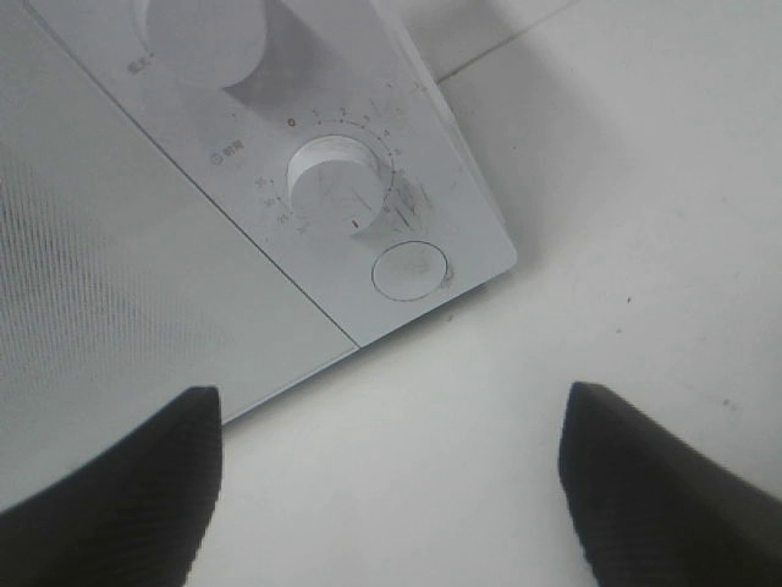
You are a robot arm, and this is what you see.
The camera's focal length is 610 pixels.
Relative to the camera, the microwave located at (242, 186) sits at a depth of 24.3 centimeters.
Relative to the camera, the round button located at (411, 269) sits at a depth of 28.2 centimeters.
Relative to the camera, the knob located at (210, 42) sits at a depth of 19.2 centimeters.
To center on the microwave, the arm must translate left.
